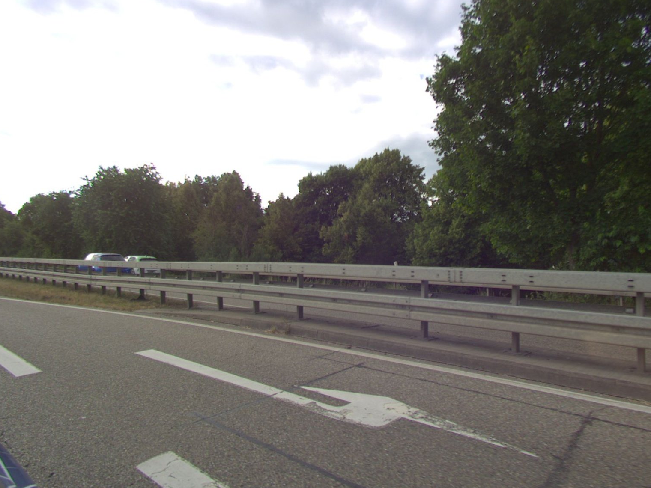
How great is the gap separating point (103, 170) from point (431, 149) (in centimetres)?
3716

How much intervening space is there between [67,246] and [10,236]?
27640mm

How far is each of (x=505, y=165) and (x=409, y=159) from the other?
93.0ft

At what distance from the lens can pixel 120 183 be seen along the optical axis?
38.8 m

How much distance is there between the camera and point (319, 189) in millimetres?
45112

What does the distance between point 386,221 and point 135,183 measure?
22.6m

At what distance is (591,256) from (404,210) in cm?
2853

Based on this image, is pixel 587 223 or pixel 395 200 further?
pixel 395 200

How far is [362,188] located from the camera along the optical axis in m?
36.8

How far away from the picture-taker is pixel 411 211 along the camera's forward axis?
39962 millimetres

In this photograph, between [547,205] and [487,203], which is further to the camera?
[487,203]

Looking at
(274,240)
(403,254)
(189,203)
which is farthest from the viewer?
(189,203)

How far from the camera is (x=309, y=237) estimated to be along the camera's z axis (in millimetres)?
44873

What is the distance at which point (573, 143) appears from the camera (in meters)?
13.1

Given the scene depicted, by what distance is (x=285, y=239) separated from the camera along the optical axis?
42.4 m

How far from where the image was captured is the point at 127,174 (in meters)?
40.1

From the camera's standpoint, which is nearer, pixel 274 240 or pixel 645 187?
pixel 645 187

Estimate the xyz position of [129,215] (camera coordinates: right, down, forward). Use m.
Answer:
(-17.47, -2.44, 38.46)

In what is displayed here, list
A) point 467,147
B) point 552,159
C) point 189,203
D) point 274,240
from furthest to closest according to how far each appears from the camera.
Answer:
point 189,203
point 274,240
point 467,147
point 552,159

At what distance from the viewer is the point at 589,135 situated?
1403 centimetres

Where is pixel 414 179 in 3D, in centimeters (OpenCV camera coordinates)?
(871, -611, 4139)

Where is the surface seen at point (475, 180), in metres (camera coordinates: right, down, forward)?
(5.39, -2.24, 15.22)

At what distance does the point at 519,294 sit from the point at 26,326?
905cm
